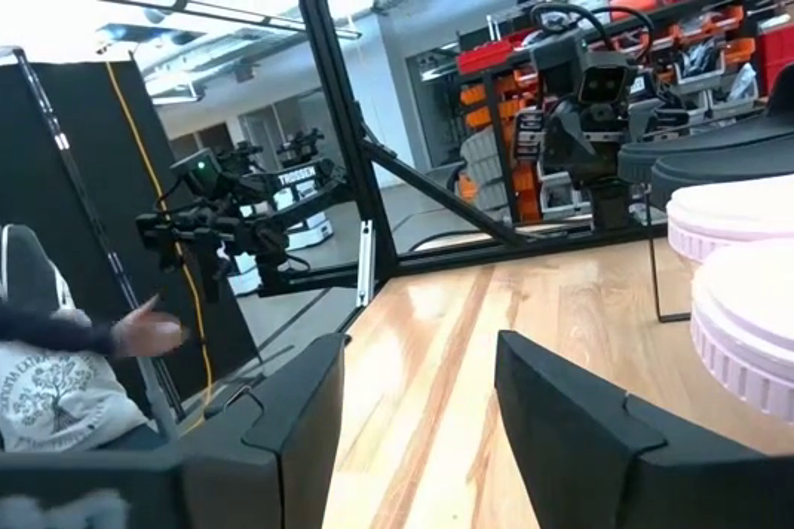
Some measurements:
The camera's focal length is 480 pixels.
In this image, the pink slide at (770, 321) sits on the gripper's right.
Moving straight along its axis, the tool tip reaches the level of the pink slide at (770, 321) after 1.2 centimeters.
